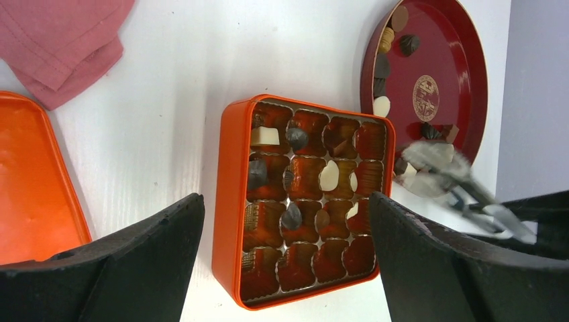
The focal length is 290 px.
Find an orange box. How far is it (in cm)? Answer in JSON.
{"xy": [279, 265], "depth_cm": 28.5}
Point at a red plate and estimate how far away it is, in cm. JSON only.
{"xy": [439, 75], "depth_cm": 46.3}
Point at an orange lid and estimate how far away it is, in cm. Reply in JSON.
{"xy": [44, 229], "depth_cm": 20.7}
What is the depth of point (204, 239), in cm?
27.5
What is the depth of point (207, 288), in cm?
28.0
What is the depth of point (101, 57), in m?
0.215
